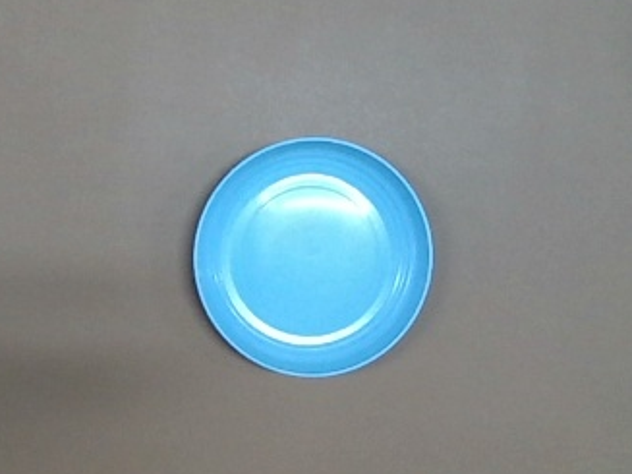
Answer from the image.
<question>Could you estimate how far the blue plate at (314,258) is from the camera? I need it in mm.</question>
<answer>637 millimeters</answer>
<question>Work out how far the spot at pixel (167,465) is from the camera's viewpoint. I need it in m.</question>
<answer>0.636 meters</answer>
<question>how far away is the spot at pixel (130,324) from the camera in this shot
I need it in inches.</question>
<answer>24.5 inches</answer>
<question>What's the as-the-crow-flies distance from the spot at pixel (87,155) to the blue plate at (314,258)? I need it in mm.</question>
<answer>208 millimeters</answer>
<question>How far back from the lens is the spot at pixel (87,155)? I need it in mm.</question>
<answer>607 millimeters</answer>
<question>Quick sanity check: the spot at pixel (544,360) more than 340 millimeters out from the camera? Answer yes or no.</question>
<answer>yes</answer>
